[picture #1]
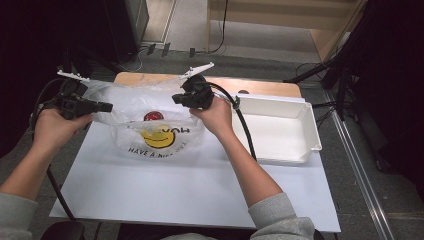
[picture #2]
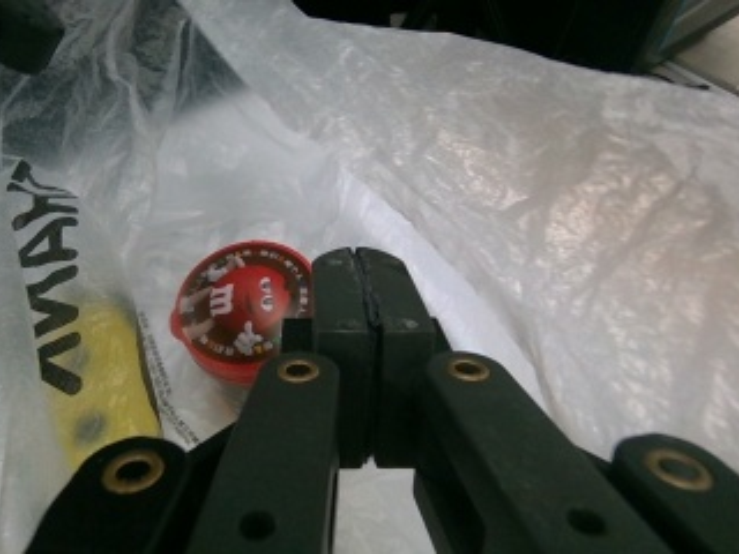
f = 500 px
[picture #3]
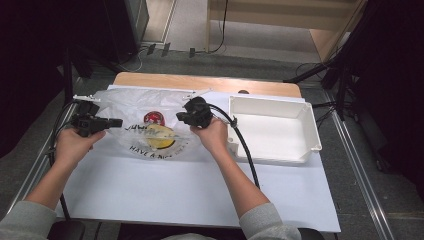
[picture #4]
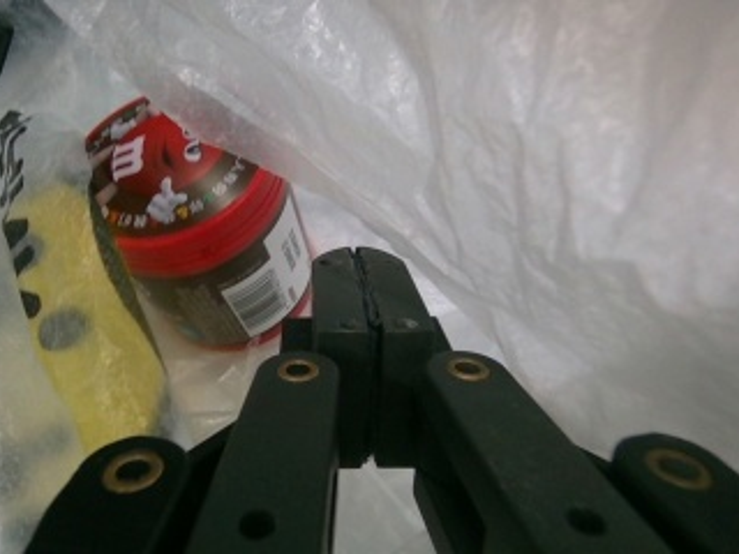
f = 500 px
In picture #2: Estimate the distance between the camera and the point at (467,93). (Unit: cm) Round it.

41 centimetres.

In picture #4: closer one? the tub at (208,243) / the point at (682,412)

The tub at (208,243).

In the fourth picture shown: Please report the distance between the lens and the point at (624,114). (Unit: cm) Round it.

25 centimetres.

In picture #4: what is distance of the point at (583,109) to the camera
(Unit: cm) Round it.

25 centimetres.

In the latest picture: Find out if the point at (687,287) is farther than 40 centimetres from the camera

No.

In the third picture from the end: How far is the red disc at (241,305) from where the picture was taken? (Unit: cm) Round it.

21 centimetres.

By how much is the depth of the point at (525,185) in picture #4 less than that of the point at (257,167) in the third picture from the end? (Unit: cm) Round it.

14 centimetres.

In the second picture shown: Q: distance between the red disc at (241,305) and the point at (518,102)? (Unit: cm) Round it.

31 centimetres.

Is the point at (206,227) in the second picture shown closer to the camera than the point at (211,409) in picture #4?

No.

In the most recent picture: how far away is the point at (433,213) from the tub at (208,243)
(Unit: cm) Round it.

11 centimetres.

